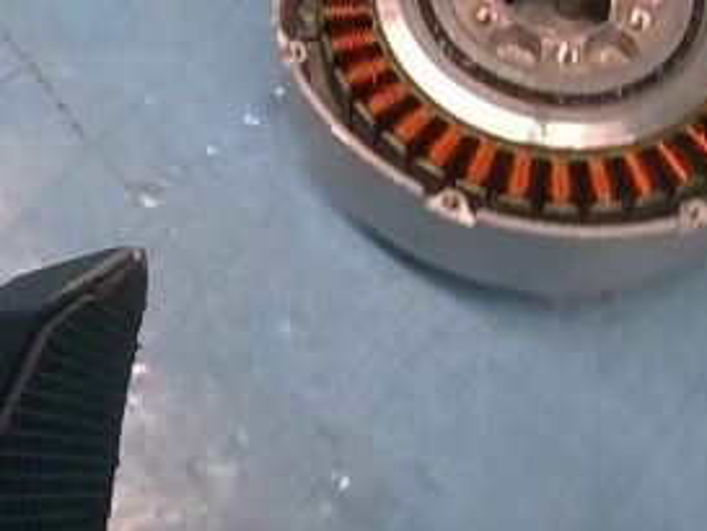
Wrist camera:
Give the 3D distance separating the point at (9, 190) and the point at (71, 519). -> approx. 110 mm
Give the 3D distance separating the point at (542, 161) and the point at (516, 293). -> approx. 27 mm
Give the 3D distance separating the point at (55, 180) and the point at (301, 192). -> approx. 44 mm
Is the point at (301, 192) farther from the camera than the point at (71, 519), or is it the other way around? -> the point at (301, 192)
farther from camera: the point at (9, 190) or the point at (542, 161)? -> the point at (9, 190)
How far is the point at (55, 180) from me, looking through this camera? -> approx. 182 mm
